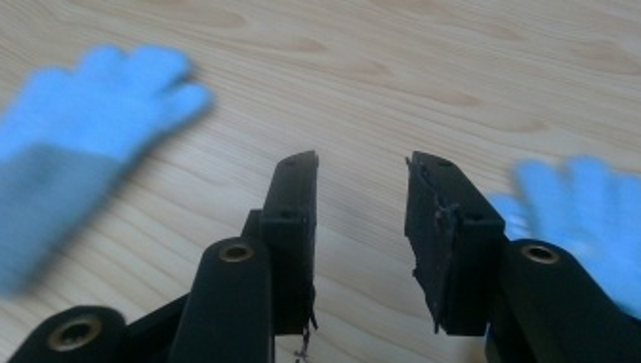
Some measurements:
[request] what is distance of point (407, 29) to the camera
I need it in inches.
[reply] About 9.1in.
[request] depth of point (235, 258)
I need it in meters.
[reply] Close to 0.072m.
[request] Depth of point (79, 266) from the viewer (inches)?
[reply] About 6.3in from the camera.
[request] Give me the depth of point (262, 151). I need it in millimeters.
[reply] It's 189mm away.
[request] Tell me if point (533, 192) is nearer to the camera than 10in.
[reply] yes
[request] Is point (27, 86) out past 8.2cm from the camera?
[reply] yes
